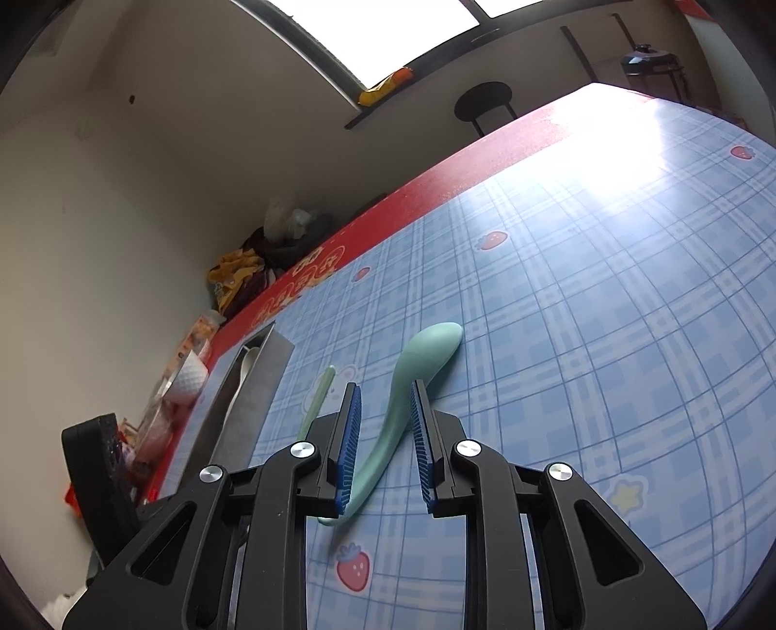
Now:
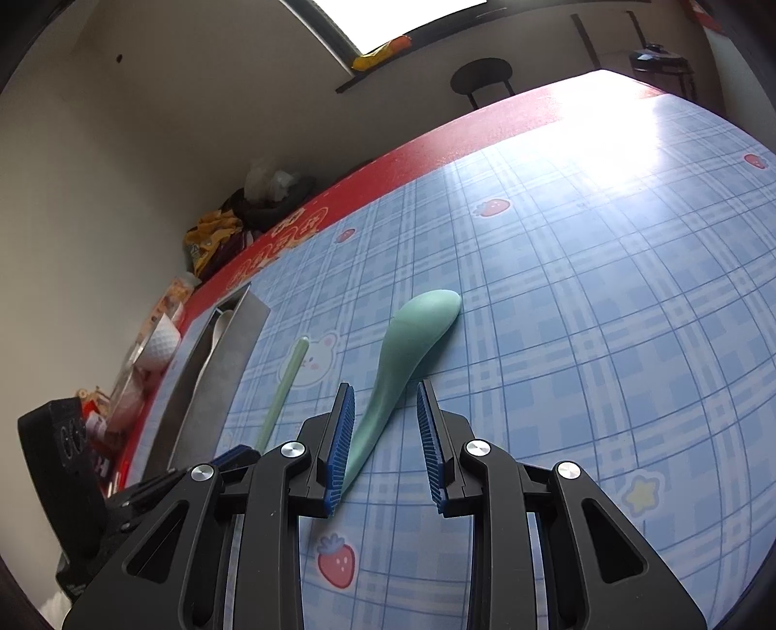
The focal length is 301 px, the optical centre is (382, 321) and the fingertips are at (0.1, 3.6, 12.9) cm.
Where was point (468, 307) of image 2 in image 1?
[469, 336]
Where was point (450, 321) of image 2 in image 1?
[452, 350]
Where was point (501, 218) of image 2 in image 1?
[499, 250]
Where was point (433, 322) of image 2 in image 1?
[437, 352]
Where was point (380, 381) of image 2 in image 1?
[392, 407]
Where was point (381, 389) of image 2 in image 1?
[393, 414]
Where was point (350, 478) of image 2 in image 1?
[366, 492]
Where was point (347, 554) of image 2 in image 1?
[363, 560]
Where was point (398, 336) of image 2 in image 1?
[407, 365]
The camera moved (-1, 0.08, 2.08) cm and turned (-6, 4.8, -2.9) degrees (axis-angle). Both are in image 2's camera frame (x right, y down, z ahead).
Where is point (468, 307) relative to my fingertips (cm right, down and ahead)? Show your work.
In image 1: (469, 336)
Lens distortion: small
Without the rotation = (469, 336) rotated by (6, -4.8, 2.9) degrees = (442, 308)
Disparity in x = 442 − 468 = -26 px
Pixels from centre = 442 − 382 = 60 px
Depth = (focal length × move right − pixels from centre × move ahead) / disparity = (301 × (-1) − 60 × 2.08) / (-26) = (-301 − 124.8) / (-26) = -425.8 / (-26) = 16.4 cm
Right of the camera = (x − centre x) × depth / focal length = (468 − 382) × 16.4 / 301 = 4.7 cm
Down from the camera = (y − centre y) × depth / focal length = (307 − 321) × 16.4 / 301 = -0.8 cm
From the fingertips = (right, down, depth) − fingertips = (4.7, -0.8, 16.4) − (0.1, 3.6, 12.9) = (4.6, -4.4, 3.5) cm
Would the fingertips close on that exact spot? no
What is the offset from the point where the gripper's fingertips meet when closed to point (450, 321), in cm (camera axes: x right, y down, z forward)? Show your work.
In image 1: (452, 350)
Lens distortion: small
Without the rotation = (452, 350) rotated by (6, -4.8, 2.9) degrees = (425, 321)
Disparity in x = 425 − 450 = -25 px
Pixels from centre = 425 − 382 = 43 px
Depth = (focal length × move right − pixels from centre × move ahead) / disparity = (301 × (-1) − 43 × 2.08) / (-25) = (-301 − 89.44) / (-25) = -390.44 / (-25) = 15.6 cm
Right of the camera = (x − centre x) × depth / focal length = (450 − 382) × 15.6 / 301 = 3.5 cm
Down from the camera = (y − centre y) × depth / focal length = (321 − 321) × 15.6 / 301 = 0.0 cm
From the fingertips = (right, down, depth) − fingertips = (3.5, 0.0, 15.6) − (0.1, 3.6, 12.9) = (3.4, -3.6, 2.7) cm
Would the fingertips close on that exact spot? no
